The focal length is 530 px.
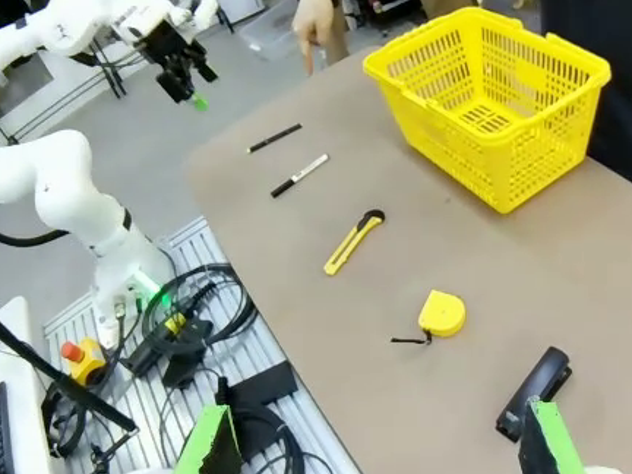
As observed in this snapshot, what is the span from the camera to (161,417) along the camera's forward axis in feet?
3.09

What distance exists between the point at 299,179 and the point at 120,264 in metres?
0.42

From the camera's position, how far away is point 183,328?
41.22 inches

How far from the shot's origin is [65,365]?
1081mm

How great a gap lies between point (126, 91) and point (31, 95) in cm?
83.1

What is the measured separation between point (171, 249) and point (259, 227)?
376 millimetres

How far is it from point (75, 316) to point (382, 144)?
83.9 centimetres

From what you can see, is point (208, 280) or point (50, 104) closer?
point (208, 280)

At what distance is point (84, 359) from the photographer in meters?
1.02

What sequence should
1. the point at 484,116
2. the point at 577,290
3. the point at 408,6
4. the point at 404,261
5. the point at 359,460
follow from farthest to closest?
the point at 408,6
the point at 484,116
the point at 404,261
the point at 577,290
the point at 359,460

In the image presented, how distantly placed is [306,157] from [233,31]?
345.4 cm

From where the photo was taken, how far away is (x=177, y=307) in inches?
42.89

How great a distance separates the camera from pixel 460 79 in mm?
968

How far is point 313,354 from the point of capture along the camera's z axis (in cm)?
75.2

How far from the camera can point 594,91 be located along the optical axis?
666 mm

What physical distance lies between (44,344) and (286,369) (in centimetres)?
69.0

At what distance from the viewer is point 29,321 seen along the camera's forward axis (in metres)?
1.19

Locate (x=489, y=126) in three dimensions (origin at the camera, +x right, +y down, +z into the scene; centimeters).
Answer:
(31.9, -20.8, 93.9)

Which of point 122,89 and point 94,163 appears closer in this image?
point 94,163

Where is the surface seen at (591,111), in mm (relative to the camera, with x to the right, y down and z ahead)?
(407, -191, 704)

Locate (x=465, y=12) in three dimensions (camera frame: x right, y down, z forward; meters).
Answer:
(0.267, -0.417, 0.893)

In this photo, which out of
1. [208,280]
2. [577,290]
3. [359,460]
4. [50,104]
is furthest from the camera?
[50,104]

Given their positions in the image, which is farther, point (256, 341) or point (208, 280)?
point (208, 280)
